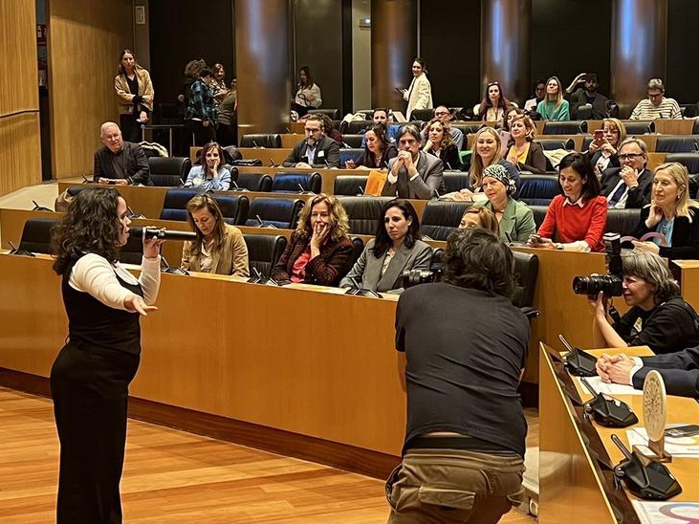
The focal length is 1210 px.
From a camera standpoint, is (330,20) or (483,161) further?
(330,20)

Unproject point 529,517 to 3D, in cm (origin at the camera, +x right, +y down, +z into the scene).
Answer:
(67, 95, 446)

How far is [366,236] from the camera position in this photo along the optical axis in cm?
641

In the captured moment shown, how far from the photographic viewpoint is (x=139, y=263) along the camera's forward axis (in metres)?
7.25

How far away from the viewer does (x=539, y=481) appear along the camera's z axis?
403cm

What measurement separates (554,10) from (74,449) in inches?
709

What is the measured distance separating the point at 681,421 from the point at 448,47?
18.7 meters

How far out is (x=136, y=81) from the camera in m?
13.6

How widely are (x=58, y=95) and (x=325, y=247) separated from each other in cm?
891

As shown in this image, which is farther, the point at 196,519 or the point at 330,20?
the point at 330,20

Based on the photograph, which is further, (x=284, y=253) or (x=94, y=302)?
(x=284, y=253)

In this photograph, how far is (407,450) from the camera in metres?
3.09

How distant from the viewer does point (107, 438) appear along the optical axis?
3.72 meters

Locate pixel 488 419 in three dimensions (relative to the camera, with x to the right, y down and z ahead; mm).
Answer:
(351, 398, 3052)

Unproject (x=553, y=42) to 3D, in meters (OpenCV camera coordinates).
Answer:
(3.48, -3.75, 20.56)

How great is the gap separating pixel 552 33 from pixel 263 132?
8664 mm

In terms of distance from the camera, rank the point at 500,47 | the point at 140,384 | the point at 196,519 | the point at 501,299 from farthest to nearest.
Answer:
the point at 500,47, the point at 140,384, the point at 196,519, the point at 501,299

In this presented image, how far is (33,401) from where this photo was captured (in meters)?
6.48

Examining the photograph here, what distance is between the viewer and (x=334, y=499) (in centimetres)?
473

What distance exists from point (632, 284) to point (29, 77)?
973 cm

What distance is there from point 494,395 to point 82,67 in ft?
41.2

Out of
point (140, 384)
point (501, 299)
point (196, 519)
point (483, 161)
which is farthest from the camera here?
point (483, 161)

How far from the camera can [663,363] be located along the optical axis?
3.58 m
